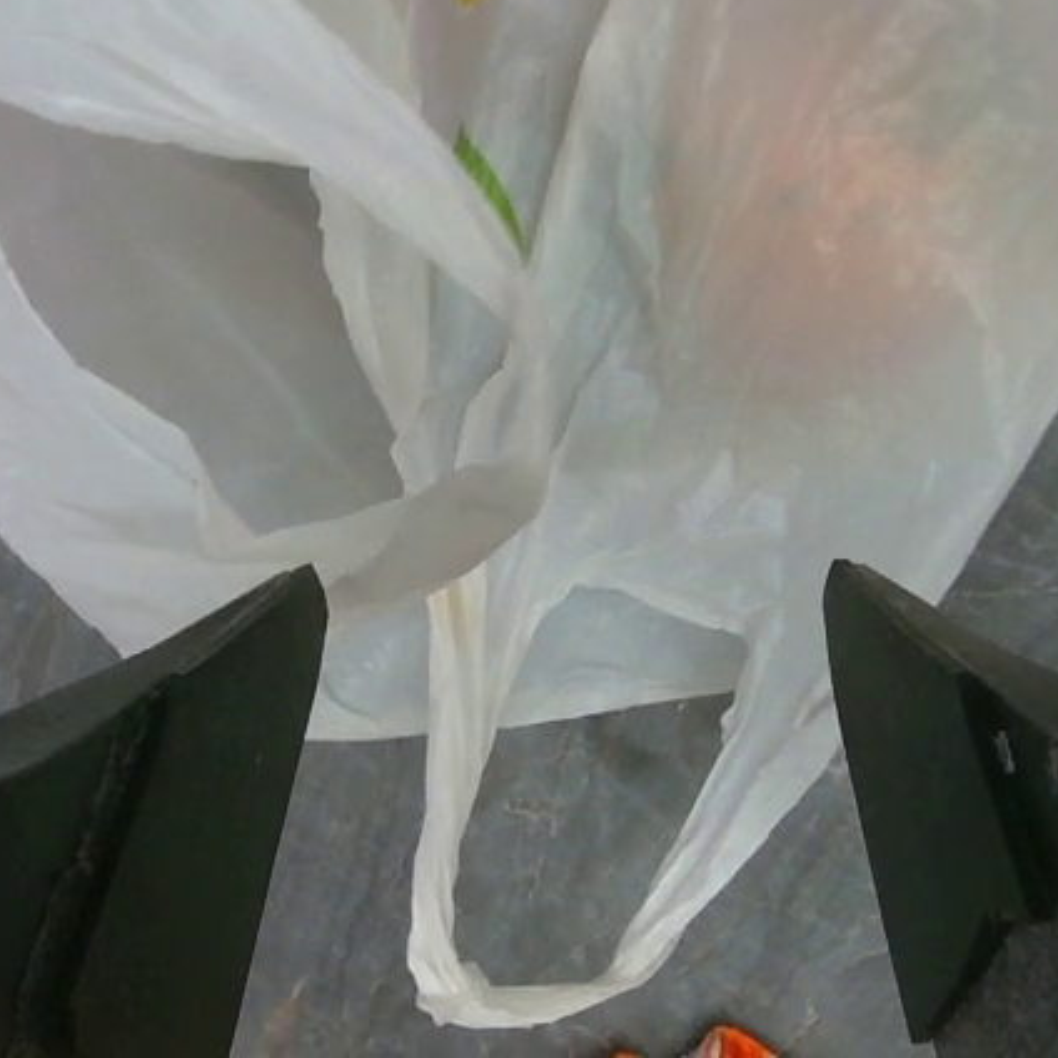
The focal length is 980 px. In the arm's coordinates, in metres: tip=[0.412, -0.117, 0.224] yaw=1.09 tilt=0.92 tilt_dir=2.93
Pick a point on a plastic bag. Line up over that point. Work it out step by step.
Plastic bag: at (722, 248)
Going straight down, the gripper lands at: (735, 527)
Offset right in the image ≈ 0.003 m
Offset up in the image ≈ 0.073 m
Image right, in the arm's axes = (cos(yaw), sin(yaw)) = (cos(1.09), sin(1.09)) = (0.462, 0.887)
Image up, in the arm's axes = (-sin(yaw), cos(yaw)) = (-0.887, 0.462)
Move = offset right × image right + offset up × image up = 0.003 × (0.462, 0.887) + 0.073 × (-0.887, 0.462) = (-0.063, 0.036) m
New position = tip + move = (0.412, -0.117) + (-0.063, 0.036) = (0.349, -0.081) m
Length of the move = √((-0.063)² + 0.036²) = 0.073 m
Lined up already (within 0.02 m)? 0.073 ≥ 0.02, so no
